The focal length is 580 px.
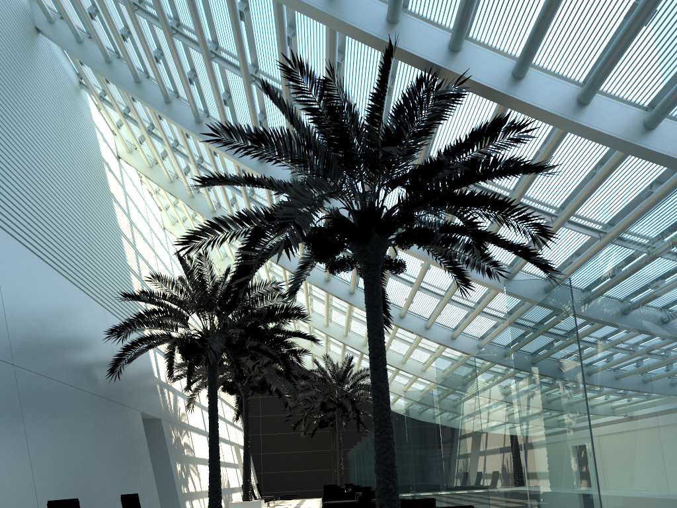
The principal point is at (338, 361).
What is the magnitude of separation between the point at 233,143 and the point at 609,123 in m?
5.10

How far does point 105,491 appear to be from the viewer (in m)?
11.2

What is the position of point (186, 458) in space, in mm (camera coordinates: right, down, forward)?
(-4978, 3173, 18912)

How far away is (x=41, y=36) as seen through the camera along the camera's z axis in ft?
50.0

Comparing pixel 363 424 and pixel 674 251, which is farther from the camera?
pixel 363 424

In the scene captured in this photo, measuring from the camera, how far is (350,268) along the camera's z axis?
28.4 ft

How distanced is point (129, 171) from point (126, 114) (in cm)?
468

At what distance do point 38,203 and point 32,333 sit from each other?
348cm

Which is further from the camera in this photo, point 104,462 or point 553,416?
point 104,462

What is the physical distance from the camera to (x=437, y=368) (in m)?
7.13

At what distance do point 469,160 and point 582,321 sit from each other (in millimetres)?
4301

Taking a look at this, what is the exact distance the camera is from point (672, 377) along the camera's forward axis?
318cm

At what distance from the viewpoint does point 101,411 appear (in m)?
12.2

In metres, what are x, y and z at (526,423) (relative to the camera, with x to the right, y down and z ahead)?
(1.36, 0.45, 4.16)

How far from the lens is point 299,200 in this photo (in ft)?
21.3

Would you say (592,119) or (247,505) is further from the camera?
(247,505)

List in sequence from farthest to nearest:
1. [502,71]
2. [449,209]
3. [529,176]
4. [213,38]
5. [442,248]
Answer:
1. [213,38]
2. [529,176]
3. [442,248]
4. [502,71]
5. [449,209]

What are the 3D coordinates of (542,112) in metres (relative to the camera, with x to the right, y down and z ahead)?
(2.81, -3.43, 7.93)

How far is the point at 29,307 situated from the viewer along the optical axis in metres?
10.0

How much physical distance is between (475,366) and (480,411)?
1.84 ft

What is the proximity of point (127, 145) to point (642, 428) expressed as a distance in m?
21.0

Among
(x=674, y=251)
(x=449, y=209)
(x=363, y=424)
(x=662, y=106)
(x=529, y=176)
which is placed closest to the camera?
(x=674, y=251)

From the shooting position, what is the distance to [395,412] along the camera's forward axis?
12.7 metres
